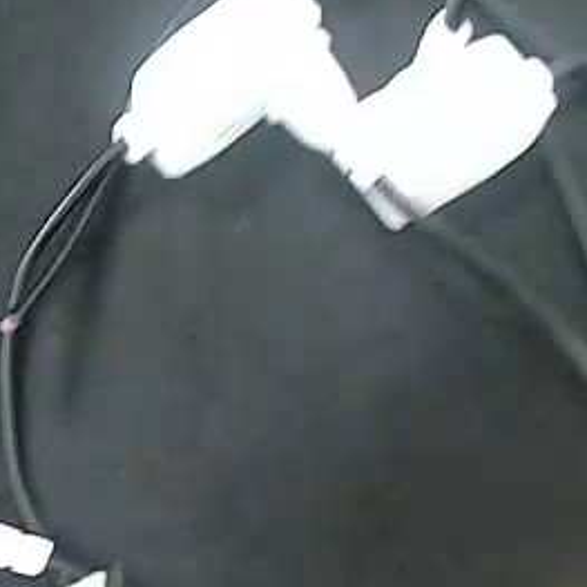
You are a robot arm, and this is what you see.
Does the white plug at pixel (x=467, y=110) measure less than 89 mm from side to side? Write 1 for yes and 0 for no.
1

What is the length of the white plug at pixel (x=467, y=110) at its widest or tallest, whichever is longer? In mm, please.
I'd guess 54 mm.

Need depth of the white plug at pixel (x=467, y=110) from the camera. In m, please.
About 0.259 m.

